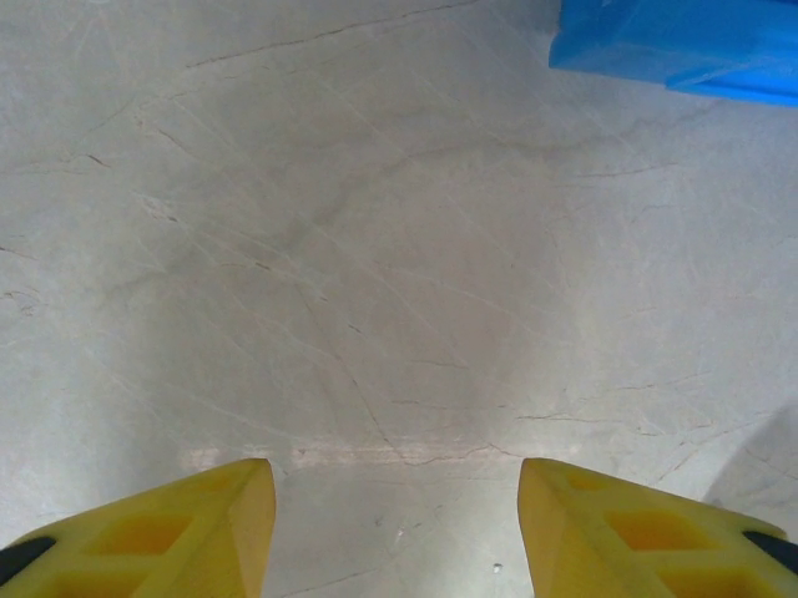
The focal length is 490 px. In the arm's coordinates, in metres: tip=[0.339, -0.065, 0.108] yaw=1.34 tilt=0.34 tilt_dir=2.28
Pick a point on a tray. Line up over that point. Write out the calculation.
Tray: at (680, 45)
Spot straight below the gripper: (343, 353)
Offset right in the image ≈ 0.080 m
Offset up in the image ≈ 0.092 m
Image right, in the arm's axes = (cos(yaw), sin(yaw)) = (cos(1.34), sin(1.34)) = (0.229, 0.973)
Image up, in the arm's axes = (-sin(yaw), cos(yaw)) = (-0.973, 0.229)
Move = offset right × image right + offset up × image up = 0.080 × (0.229, 0.973) + 0.092 × (-0.973, 0.229) = (-0.071, 0.099) m
Target = tip + move = (0.339, -0.065) + (-0.071, 0.099) = (0.268, 0.034) m
Length of the move = √((-0.071)² + 0.099²) = 0.122 m
Lined up before moving (within 0.02 m)? 0.122 ≥ 0.02, so no
